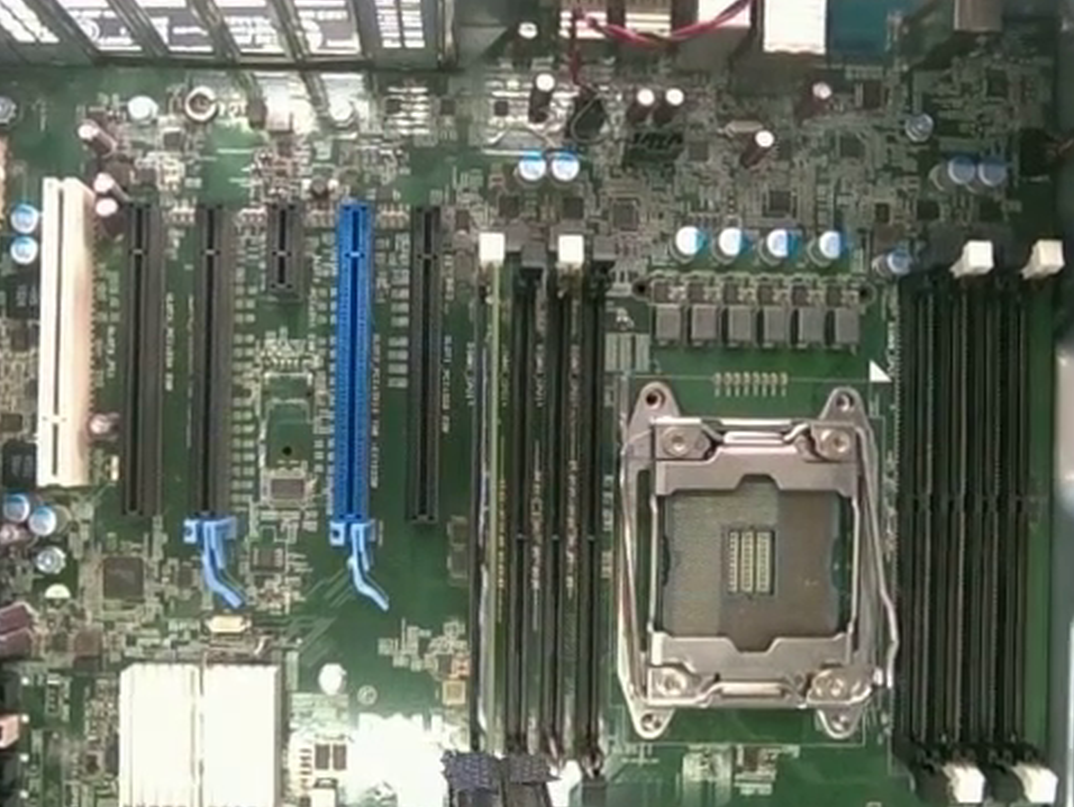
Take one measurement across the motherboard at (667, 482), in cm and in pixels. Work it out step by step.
Real span: about 30.6 cm
Opposite edges: (4, 475), (1049, 487)
Apparent span = sqrt((1049 - 4)^2 + (487 - 475)^2) = 1045 px
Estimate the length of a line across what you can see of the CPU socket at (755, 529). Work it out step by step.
Real span: about 8.2 cm
Opposite edges: (754, 422), (757, 708)
Apparent span = sqrt((757 - 754)^2 + (708 - 422)^2) = 286 px
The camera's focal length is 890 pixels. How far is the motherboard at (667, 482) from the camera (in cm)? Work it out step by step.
Distance from the camera = focal length * real span / apparent span = 890 * 30.6 / 1045 = 26.1 cm
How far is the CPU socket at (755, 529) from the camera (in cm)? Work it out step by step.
Distance from the camera = focal length * real span / apparent span = 890 * 8.2 / 286 = 25.5 cm
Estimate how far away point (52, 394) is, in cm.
24.5
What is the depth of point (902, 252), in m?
0.255
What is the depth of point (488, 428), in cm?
25.7
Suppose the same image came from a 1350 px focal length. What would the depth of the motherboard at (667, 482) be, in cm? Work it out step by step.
Distance from the camera = focal length * real span / apparent span = 1350 * 30.6 / 1045 = 39.5 cm
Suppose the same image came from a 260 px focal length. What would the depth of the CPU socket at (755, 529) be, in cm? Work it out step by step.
Distance from the camera = focal length * real span / apparent span = 260 * 8.2 / 286 = 7.5 cm
